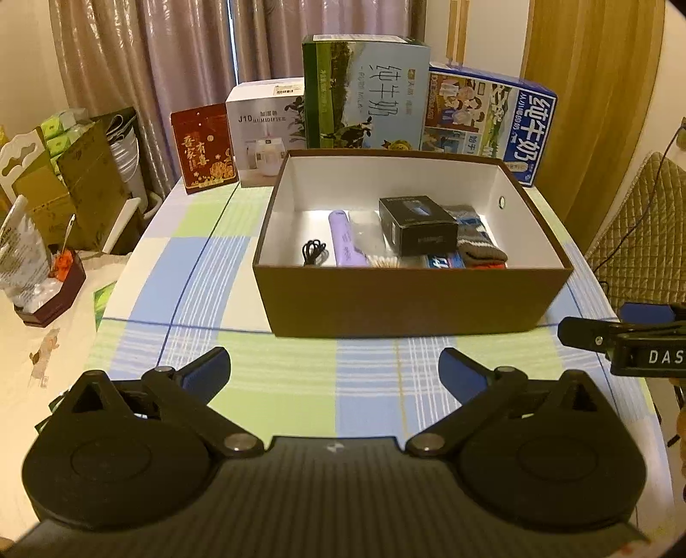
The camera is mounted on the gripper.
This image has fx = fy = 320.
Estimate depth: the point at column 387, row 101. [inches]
around 18.5in

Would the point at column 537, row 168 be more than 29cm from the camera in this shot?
yep

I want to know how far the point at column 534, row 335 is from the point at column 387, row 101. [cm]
around 42.2cm

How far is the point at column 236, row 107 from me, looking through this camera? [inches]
around 18.4in

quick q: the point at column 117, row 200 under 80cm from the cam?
nope

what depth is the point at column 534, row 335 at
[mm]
around 362mm

